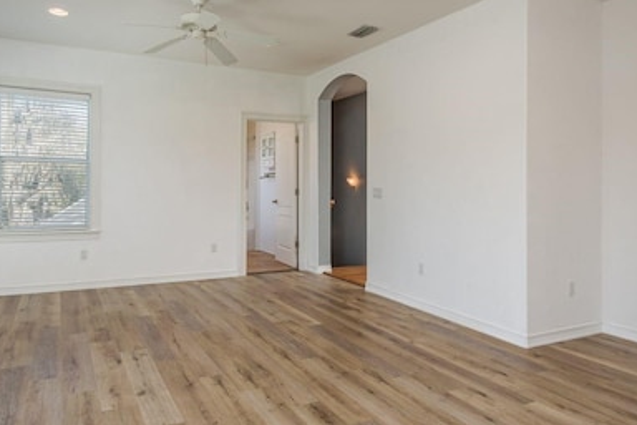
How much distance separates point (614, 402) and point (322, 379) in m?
1.67

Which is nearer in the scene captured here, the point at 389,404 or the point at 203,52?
the point at 389,404

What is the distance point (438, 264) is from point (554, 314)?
1063mm

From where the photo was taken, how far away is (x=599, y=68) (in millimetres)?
4093

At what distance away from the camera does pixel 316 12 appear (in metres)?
4.28

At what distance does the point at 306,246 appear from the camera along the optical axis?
7055 mm

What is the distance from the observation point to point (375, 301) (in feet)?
17.3

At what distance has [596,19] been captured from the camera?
405cm

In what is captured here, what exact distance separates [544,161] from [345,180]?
14.6 ft

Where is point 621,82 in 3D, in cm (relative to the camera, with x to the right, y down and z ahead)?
(245, -106, 397)

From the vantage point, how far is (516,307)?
3902 mm

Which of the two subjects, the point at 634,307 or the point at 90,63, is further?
the point at 90,63

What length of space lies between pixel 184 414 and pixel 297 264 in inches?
179

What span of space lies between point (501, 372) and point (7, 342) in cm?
361

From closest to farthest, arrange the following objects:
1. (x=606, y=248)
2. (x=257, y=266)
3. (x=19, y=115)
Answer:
1. (x=606, y=248)
2. (x=19, y=115)
3. (x=257, y=266)

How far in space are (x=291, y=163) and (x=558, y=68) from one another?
4.24m

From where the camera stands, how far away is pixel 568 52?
3.92 metres

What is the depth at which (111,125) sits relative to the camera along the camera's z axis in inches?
223

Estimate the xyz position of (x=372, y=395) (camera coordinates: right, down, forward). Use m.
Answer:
(0.31, 1.05, 2.92)

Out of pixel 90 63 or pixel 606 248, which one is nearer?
pixel 606 248

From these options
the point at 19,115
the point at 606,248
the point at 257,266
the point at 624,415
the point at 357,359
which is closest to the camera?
the point at 624,415

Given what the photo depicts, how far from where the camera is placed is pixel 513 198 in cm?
389

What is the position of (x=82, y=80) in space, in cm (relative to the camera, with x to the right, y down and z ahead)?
(-272, -153, 549)
